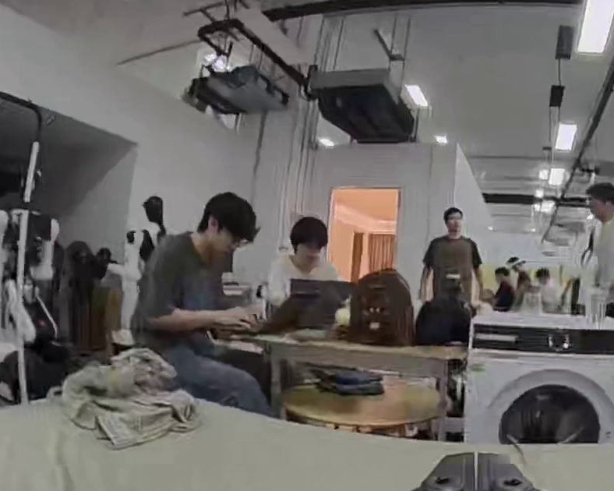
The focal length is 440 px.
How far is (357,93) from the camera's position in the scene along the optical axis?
18.123 ft

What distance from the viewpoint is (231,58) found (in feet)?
19.387

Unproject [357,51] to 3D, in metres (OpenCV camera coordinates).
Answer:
(0.700, -3.424, 7.426)

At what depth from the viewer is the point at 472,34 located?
6.581m

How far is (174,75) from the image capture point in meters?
6.847

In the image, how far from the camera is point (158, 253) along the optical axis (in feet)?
5.994

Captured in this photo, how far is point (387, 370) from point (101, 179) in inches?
192.48

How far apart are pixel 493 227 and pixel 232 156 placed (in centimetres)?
509.8

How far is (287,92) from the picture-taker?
6.703 m

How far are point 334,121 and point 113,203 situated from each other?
3.148 m

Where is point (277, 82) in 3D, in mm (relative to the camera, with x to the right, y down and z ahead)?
(-569, -2436, 6582)

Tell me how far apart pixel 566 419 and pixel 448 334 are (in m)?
0.525

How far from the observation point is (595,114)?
545.5 cm

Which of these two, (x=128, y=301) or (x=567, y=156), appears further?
(x=567, y=156)

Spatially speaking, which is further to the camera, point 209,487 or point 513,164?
point 513,164

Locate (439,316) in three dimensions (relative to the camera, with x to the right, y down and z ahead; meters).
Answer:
(0.478, 0.261, 1.563)

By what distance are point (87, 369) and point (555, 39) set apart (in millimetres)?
7747

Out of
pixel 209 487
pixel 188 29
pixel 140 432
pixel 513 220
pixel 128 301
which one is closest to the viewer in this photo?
pixel 209 487

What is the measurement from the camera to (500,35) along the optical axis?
6.424m

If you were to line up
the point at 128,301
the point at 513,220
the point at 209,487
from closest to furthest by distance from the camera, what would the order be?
the point at 209,487 → the point at 128,301 → the point at 513,220

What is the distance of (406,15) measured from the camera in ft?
21.368

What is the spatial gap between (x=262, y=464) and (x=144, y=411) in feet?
1.050

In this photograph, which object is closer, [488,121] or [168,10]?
[168,10]
